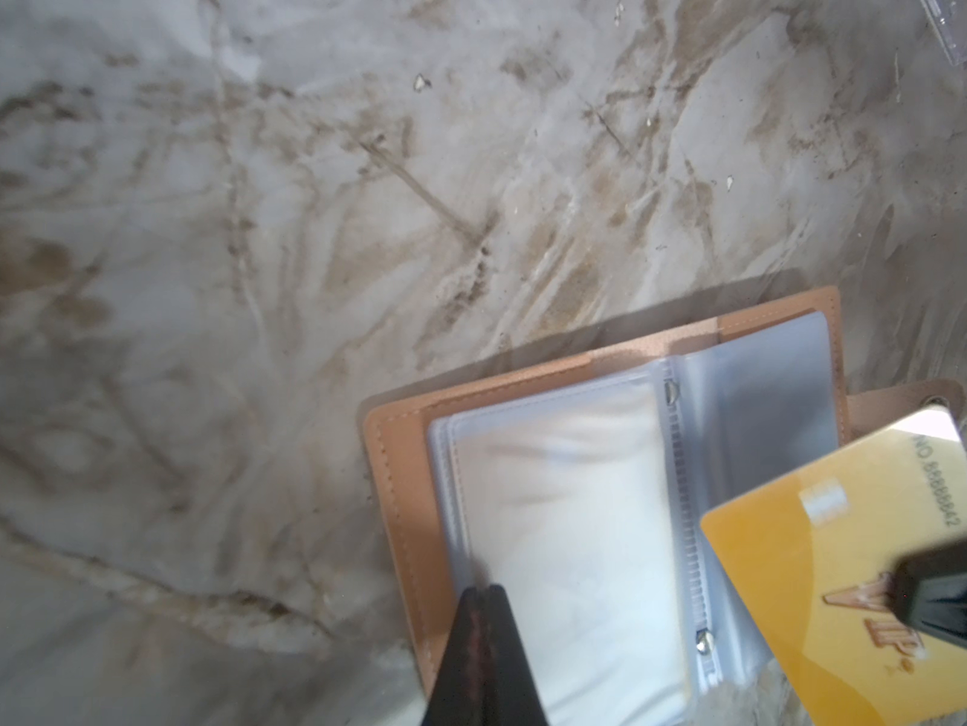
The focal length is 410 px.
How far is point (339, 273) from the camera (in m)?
0.088
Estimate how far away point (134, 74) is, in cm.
7.3
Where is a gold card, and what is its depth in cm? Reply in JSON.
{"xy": [810, 540], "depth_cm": 10.1}
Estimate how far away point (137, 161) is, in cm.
7.4
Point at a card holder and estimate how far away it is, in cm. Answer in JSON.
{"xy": [580, 477], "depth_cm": 10.9}
